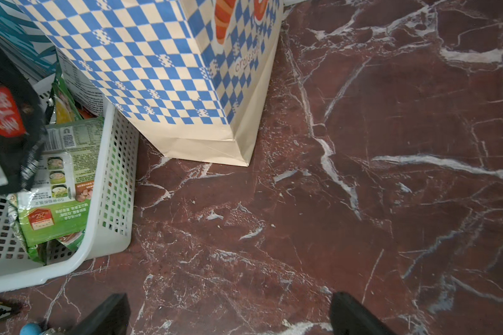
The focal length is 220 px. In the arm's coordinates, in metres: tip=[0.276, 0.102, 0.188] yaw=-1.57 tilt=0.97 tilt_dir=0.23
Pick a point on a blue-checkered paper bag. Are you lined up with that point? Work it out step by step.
Blue-checkered paper bag: pixel (174, 54)
Spot straight below the gripper: (278, 299)
Error right in the picture ≈ -0.042 m
Error up in the picture ≈ 0.163 m
Picture right, in the arm's axes = (cos(yaw), sin(yaw)) = (cos(-1.57), sin(-1.57)) = (0.001, -1.000)
Picture up, in the arm's axes = (-sin(yaw), cos(yaw)) = (1.000, 0.001)
Move = error right * picture right + error up * picture up = -0.042 * (0.001, -1.000) + 0.163 * (1.000, 0.001) = (0.163, 0.042) m
Goal = tip + move = (0.276, 0.102) + (0.163, 0.042) = (0.439, 0.144) m
Distance to move = sqrt(0.163^2 + 0.042^2) = 0.168 m
Lined up (within 0.02 m)? 0.168 >= 0.02, so no
